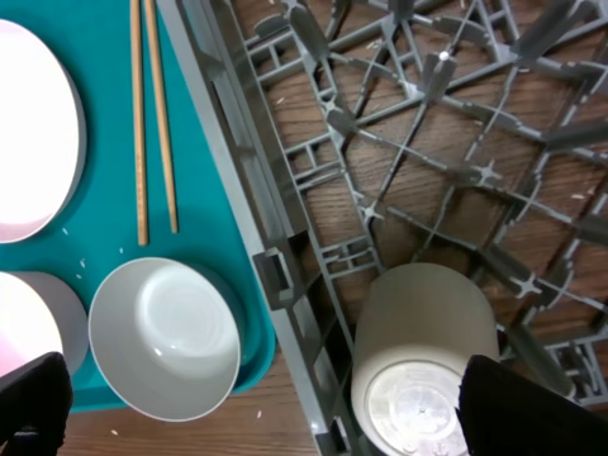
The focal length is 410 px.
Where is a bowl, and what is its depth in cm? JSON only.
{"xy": [166, 336], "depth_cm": 33.3}
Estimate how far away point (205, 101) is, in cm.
20.1
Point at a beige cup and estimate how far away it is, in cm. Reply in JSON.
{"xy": [418, 355], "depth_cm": 15.8}
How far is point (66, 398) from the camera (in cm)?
9.5
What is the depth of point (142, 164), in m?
0.323
